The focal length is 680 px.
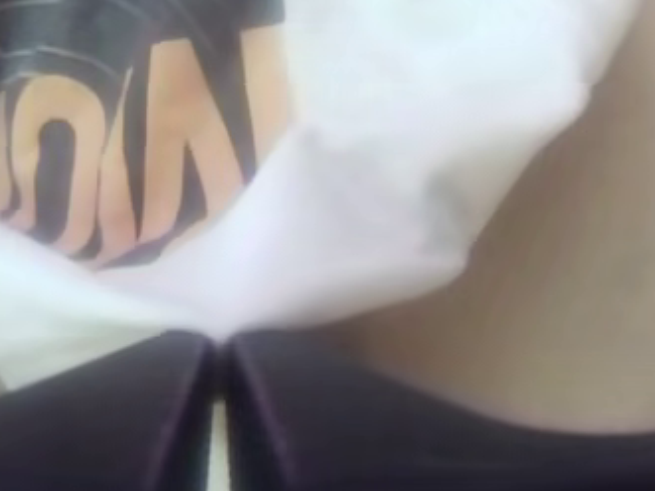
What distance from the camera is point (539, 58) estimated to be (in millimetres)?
175

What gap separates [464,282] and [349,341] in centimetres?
4.0

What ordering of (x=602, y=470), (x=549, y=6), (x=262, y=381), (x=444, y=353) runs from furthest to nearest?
(x=444, y=353) → (x=549, y=6) → (x=262, y=381) → (x=602, y=470)

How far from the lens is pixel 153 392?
2.70 inches

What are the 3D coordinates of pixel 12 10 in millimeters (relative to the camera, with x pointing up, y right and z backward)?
(88, -118, -226)

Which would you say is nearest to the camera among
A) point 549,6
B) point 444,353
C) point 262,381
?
point 262,381

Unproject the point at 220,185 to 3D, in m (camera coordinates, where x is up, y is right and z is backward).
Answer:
(0.019, -0.034, -0.217)

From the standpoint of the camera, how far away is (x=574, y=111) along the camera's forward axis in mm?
180

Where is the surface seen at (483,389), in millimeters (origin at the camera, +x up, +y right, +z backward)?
(-46, 50, -208)

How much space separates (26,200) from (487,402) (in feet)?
0.59

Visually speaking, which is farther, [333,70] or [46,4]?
[46,4]

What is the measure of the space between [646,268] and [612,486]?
0.16 meters

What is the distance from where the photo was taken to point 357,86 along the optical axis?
18.5 cm

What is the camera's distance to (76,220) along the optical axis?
0.23 meters

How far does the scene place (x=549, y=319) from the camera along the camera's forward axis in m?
0.20

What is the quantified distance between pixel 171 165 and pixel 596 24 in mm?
141

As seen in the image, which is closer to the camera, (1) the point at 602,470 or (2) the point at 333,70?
(1) the point at 602,470

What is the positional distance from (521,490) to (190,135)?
19.0cm

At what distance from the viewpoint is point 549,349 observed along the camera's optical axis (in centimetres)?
19.9

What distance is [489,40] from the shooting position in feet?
0.58

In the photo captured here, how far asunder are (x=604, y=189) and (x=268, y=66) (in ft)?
0.35

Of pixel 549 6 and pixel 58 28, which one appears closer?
pixel 549 6

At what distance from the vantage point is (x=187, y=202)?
0.22 m
